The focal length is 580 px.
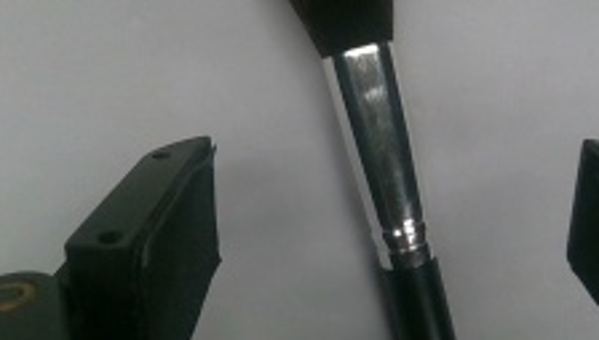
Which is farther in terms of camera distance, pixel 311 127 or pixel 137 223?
pixel 311 127

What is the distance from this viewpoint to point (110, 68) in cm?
12.4

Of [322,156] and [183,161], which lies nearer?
[183,161]

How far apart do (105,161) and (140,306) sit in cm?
6.2

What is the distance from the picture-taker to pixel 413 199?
12.2 cm

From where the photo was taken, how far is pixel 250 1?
0.124 m

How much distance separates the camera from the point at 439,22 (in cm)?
12.7

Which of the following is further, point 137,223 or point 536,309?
point 536,309

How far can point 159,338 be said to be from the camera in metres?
0.075

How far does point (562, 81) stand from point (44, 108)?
11.4 centimetres

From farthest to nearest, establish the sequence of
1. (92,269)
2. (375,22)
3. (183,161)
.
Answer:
(375,22)
(183,161)
(92,269)

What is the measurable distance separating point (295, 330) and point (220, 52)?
64mm

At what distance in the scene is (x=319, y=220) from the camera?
130 mm

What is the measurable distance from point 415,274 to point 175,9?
0.247 ft

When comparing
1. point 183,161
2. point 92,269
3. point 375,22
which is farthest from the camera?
point 375,22

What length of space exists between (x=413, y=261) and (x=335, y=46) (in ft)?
0.155

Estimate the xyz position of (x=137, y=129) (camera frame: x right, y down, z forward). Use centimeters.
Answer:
(-3.4, -0.8, 12.5)

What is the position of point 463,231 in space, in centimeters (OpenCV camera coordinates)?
(3.8, 1.4, 13.2)

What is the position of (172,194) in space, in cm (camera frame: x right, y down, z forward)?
(-1.8, 0.3, 8.4)

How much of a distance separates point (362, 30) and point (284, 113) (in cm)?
2.5

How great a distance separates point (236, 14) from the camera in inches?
4.90

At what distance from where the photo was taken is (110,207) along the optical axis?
79 millimetres

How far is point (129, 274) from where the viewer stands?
0.227ft
